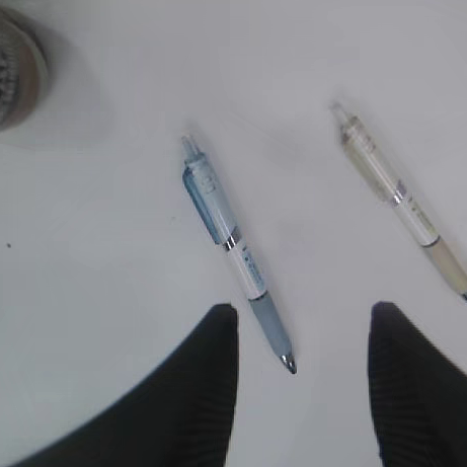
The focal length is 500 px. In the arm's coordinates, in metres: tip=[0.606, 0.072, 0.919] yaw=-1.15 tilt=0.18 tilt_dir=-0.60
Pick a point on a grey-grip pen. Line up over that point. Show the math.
Grey-grip pen: at (201, 181)
Going straight down, the gripper lands at: (259, 190)
Gap right in the image ≈ -0.030 m
Gap up in the image ≈ 0.007 m
Image right, in the arm's axes = (cos(yaw), sin(yaw)) = (cos(-1.15), sin(-1.15)) = (0.408, -0.913)
Image up, in the arm's axes = (-sin(yaw), cos(yaw)) = (0.913, 0.408)
Move = gap right × image right + gap up × image up = -0.030 × (0.408, -0.913) + 0.007 × (0.913, 0.408) = (-0.006, 0.030) m
Goal = tip + move = (0.606, 0.072) + (-0.006, 0.030) = (0.600, 0.102) m
Distance to move = √((-0.006)² + 0.030²) = 0.031 m
Lined up already (within 0.02 m)? 0.031 ≥ 0.02, so no
